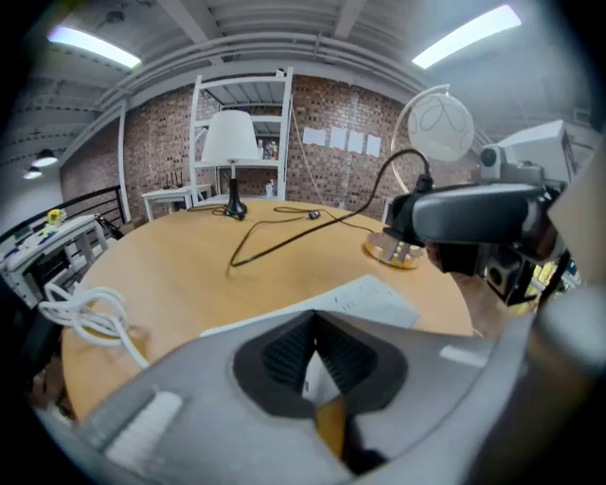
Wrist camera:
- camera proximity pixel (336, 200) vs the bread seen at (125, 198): No bread in this image
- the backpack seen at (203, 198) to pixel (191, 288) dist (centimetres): No backpack in view
